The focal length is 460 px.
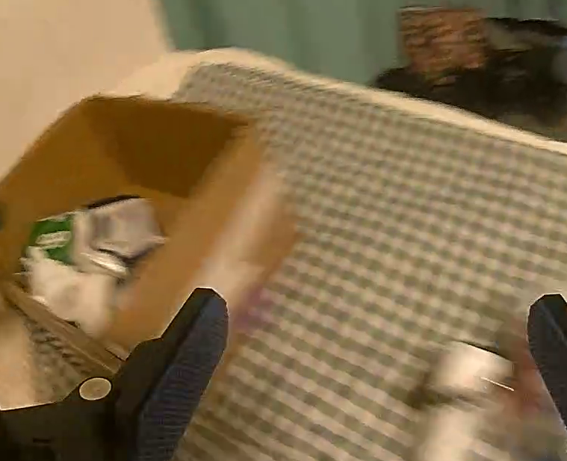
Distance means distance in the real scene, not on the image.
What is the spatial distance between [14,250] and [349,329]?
36.2 centimetres

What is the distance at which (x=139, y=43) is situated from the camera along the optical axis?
74.7cm

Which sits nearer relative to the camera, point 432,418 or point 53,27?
point 432,418

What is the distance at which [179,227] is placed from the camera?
0.298 metres

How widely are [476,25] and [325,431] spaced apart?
1.661 metres

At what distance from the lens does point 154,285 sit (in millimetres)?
287

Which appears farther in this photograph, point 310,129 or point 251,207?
point 310,129

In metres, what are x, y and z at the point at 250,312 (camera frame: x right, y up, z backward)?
(-0.030, -0.072, -0.401)

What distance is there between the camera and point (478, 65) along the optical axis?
1456mm

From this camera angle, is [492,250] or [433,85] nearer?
[492,250]

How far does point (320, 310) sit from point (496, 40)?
5.488 ft

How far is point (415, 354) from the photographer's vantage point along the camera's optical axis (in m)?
0.343

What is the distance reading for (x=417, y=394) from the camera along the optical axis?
323 millimetres

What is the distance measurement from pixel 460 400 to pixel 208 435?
0.197 m

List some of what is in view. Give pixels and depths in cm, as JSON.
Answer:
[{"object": "box", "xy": [201, 210], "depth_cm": 31.2}]

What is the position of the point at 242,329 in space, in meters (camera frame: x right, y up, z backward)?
(-0.037, -0.086, -0.395)

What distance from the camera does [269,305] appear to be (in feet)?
1.349

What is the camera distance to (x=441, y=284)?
1.227 ft
